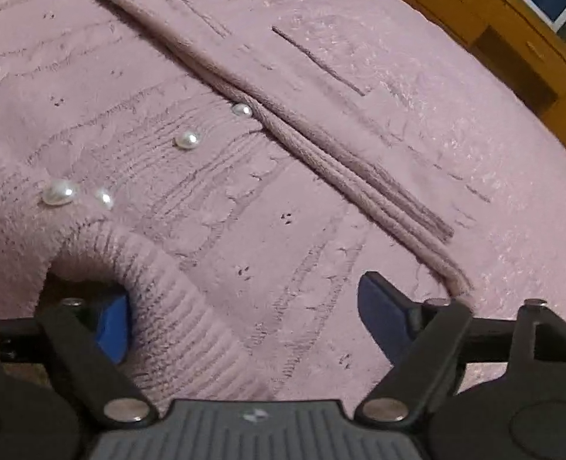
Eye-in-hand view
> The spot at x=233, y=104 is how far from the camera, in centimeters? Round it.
34 centimeters
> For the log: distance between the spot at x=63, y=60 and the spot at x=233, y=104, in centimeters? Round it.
14 centimeters
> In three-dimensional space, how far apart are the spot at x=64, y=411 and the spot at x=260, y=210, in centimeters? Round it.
23 centimeters
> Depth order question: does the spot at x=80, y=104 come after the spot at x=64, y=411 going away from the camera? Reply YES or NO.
YES
